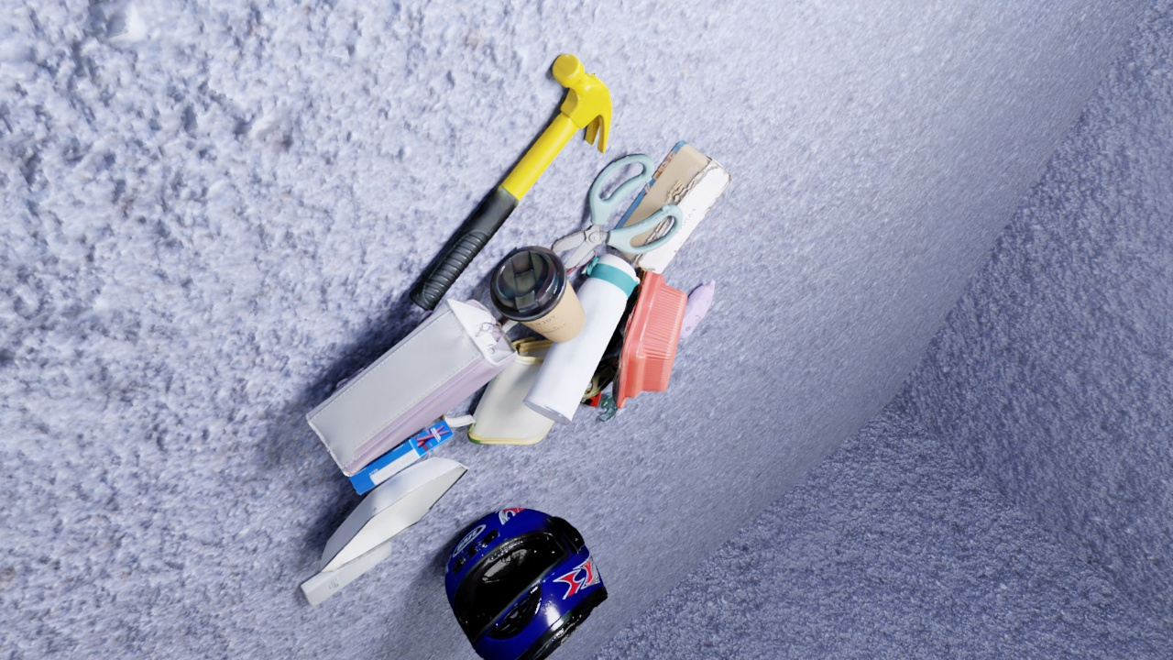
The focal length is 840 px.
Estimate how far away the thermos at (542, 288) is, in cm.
99.8
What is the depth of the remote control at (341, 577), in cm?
120.2
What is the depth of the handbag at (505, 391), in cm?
114.0
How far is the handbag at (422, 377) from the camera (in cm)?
90.7
